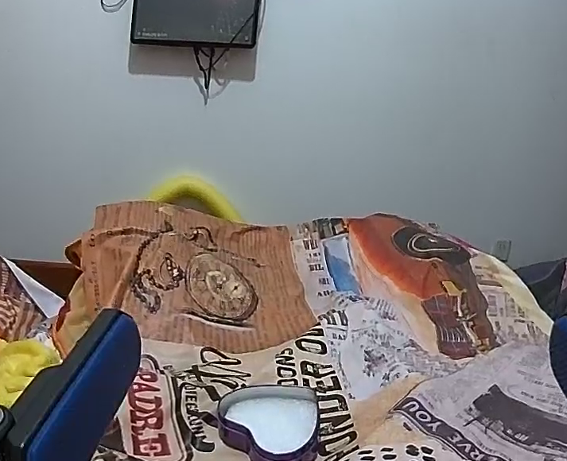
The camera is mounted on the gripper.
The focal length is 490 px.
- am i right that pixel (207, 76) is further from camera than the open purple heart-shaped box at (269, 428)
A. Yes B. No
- A
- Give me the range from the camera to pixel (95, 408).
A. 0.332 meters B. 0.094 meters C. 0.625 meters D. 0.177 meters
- B
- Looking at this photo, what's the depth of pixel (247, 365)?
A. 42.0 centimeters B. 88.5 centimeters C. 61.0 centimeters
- C
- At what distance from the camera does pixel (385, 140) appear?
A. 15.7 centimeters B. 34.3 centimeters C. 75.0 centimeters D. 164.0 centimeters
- D
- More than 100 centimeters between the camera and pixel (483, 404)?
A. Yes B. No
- B
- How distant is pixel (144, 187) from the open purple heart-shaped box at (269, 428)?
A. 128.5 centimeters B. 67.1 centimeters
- A
